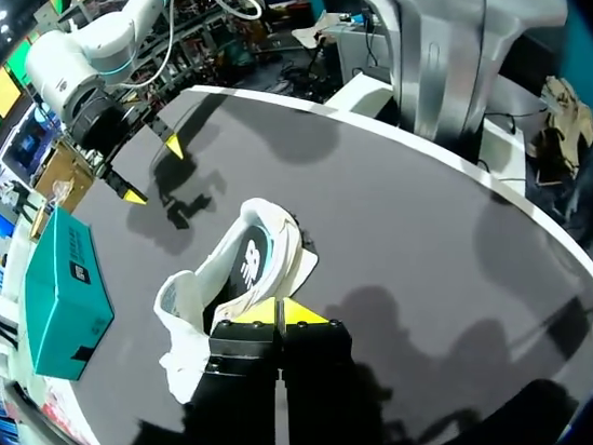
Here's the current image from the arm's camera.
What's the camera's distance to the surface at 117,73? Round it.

Looks like 10 inches.

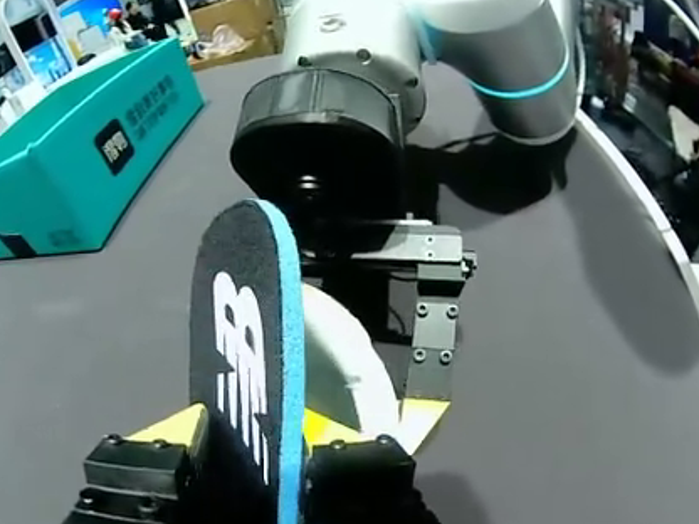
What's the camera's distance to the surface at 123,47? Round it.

Looks like 149 inches.

